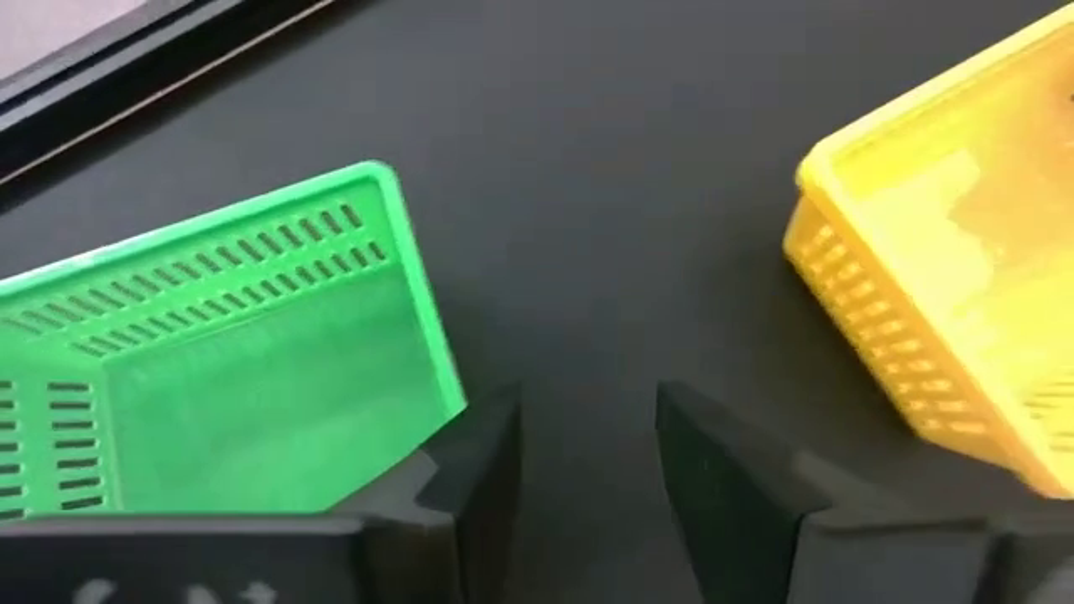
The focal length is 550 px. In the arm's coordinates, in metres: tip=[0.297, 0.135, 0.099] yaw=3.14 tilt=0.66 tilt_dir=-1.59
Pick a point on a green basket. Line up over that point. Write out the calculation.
Green basket: pixel (229, 378)
Where the gripper would land: (562, 445)
Gap right in the picture ≈ -0.141 m
Gap up in the picture ≈ 0.028 m
Picture right, in the arm's axes = (cos(yaw), sin(yaw)) = (cos(3.14), sin(3.14)) = (-1.000, 0.002)
Picture up, in the arm's axes = (-sin(yaw), cos(yaw)) = (-0.002, -1.000)
Move = gap right × picture right + gap up × picture up = -0.141 × (-1.000, 0.002) + 0.028 × (-0.002, -1.000) = (0.141, -0.028) m
Target = tip + move = (0.297, 0.135) + (0.141, -0.028) = (0.438, 0.107) m
Distance to move = √(0.141² + (-0.028)²) = 0.144 m
Lined up before the move (within 0.02 m)? 0.144 ≥ 0.02, so no
